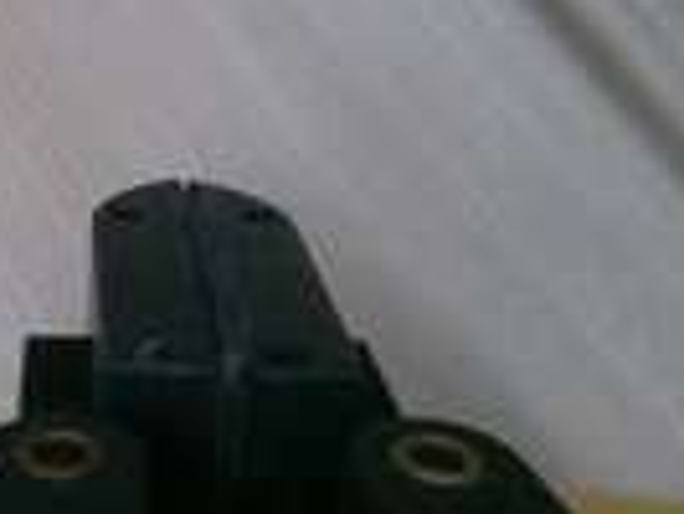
Relative to the camera, point (609, 429) sits at a depth of 5.4 in.
Point (254, 12) lies at roughly 5.8 in from the camera.
Of point (249, 341) and point (234, 167), the shallower in depth is point (249, 341).
The depth at point (120, 398) is 3.0 in.
Point (666, 64) lies at roughly 5.9 in from the camera.
In the real scene, point (254, 12) and point (120, 398) are separated by 3.3 in, point to point.
From the viewpoint of this photo, point (537, 53) is 5.8 in away.
